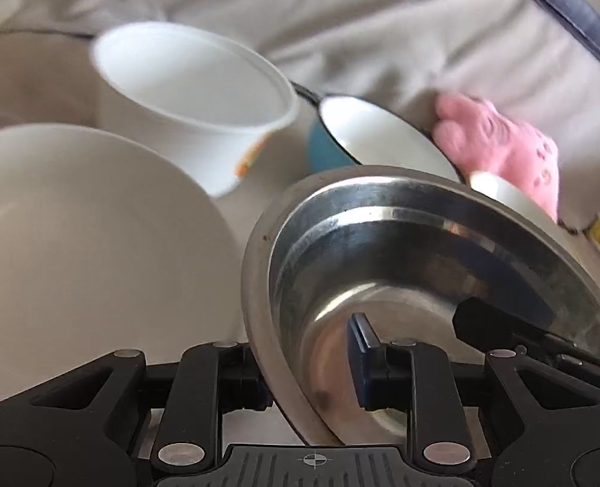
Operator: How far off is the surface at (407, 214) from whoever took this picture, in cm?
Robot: approximately 18.7cm
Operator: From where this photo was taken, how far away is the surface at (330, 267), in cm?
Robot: approximately 17.6cm
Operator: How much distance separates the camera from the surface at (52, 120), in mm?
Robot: approximately 307mm
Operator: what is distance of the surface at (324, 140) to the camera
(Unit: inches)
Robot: approximately 13.1in
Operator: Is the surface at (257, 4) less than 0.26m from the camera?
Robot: no
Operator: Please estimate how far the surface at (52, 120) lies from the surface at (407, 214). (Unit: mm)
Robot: approximately 281mm
